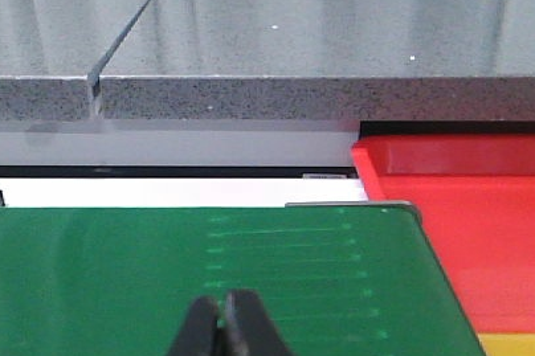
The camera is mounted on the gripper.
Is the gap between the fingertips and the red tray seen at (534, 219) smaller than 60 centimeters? yes
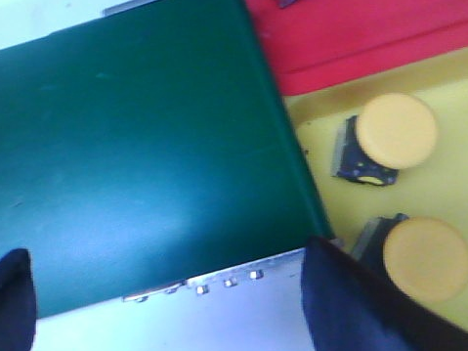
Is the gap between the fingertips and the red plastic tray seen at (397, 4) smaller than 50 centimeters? yes
